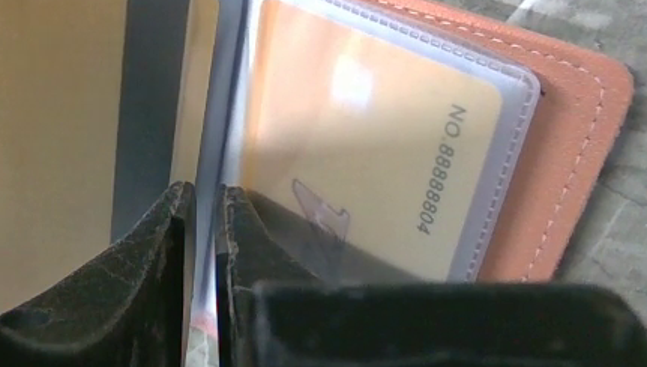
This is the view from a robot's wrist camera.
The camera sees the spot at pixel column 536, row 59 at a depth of 10.9 cm.
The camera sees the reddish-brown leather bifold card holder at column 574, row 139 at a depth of 11.0 cm.
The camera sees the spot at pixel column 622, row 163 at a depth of 11.0 cm.
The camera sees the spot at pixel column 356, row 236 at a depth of 13.6 cm.
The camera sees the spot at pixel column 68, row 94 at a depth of 12.5 cm.
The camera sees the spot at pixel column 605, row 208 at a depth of 11.3 cm.
